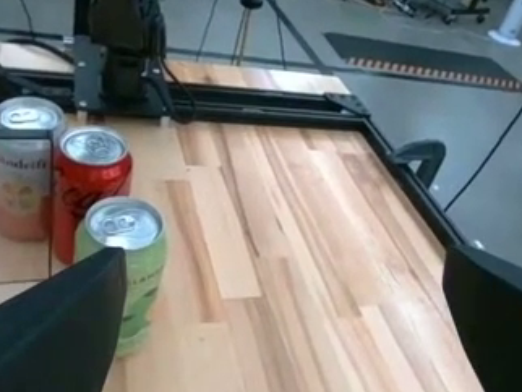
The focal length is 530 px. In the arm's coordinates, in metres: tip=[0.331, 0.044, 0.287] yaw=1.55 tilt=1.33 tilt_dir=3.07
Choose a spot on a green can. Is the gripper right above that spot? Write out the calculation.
Green can: pixel (122, 222)
Where the gripper would land: below the image
Gap right in the image ≈ -0.060 m
Gap up in the image ≈ 0.205 m
Image right, in the arm's axes = (cos(yaw), sin(yaw)) = (cos(1.55), sin(1.55)) = (0.021, 1.000)
Image up, in the arm's axes = (-sin(yaw), cos(yaw)) = (-1.000, 0.021)
Move = gap right × image right + gap up × image up = -0.060 × (0.021, 1.000) + 0.205 × (-1.000, 0.021) = (-0.206, -0.056) m
New position = tip + move = (0.331, 0.044) + (-0.206, -0.056) = (0.125, -0.012) m
Distance to move = √((-0.206)² + (-0.056)²) = 0.213 m
Lined up (within 0.02 m)? 0.213 ≥ 0.02, so no
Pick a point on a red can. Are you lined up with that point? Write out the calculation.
Red can: pixel (93, 157)
Where the gripper would land: below the image
Gap right in the image ≈ -0.097 m
Gap up in the image ≈ 0.274 m
Image right, in the arm's axes = (cos(yaw), sin(yaw)) = (cos(1.55), sin(1.55)) = (0.021, 1.000)
Image up, in the arm's axes = (-sin(yaw), cos(yaw)) = (-1.000, 0.021)
Move = gap right × image right + gap up × image up = -0.097 × (0.021, 1.000) + 0.274 × (-1.000, 0.021) = (-0.276, -0.091) m
New position = tip + move = (0.331, 0.044) + (-0.276, -0.091) = (0.055, -0.047) m
Distance to move = √((-0.276)² + (-0.091)²) = 0.291 m
Lined up (within 0.02 m)? 0.291 ≥ 0.02, so no
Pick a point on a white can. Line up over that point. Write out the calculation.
White can: pixel (21, 156)
Where the gripper would land: below the image
Gap right in the image ≈ -0.157 m
Gap up in the image ≈ 0.285 m
Image right, in the arm's axes = (cos(yaw), sin(yaw)) = (cos(1.55), sin(1.55)) = (0.021, 1.000)
Image up, in the arm's axes = (-sin(yaw), cos(yaw)) = (-1.000, 0.021)
Move = gap right × image right + gap up × image up = -0.157 × (0.021, 1.000) + 0.285 × (-1.000, 0.021) = (-0.288, -0.151) m
New position = tip + move = (0.331, 0.044) + (-0.288, -0.151) = (0.043, -0.107) m
Distance to move = √((-0.288)² + (-0.151)²) = 0.325 m
Lined up before the move (within 0.02 m)? 0.325 ≥ 0.02, so no
